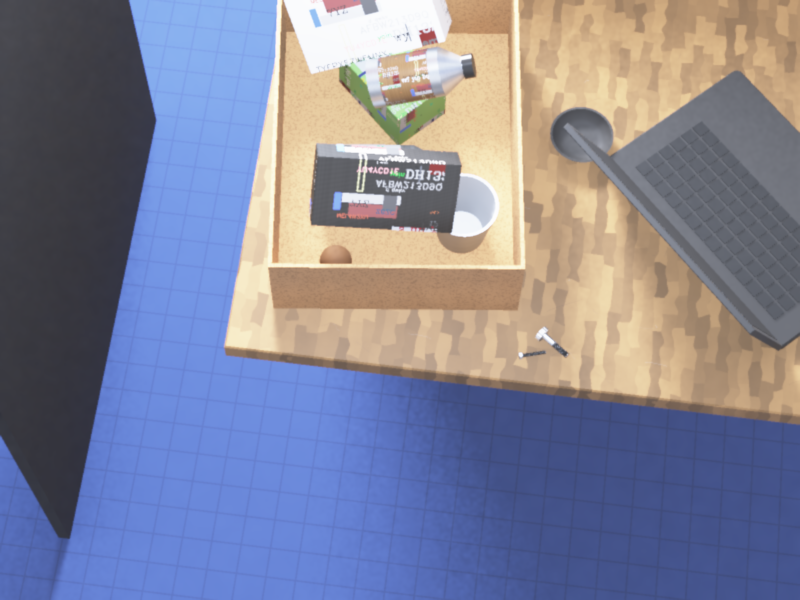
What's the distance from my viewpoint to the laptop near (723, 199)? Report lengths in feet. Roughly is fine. approximately 7 ft
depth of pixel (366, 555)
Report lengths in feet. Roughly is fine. approximately 10 ft
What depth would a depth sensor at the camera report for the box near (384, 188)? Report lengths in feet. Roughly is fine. approximately 7 ft
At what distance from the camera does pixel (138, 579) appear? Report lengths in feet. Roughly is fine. approximately 10 ft
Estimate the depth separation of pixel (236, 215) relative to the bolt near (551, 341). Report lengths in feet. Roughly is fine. approximately 4 ft
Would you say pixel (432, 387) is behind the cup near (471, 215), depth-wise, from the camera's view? yes
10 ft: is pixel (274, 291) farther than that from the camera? no
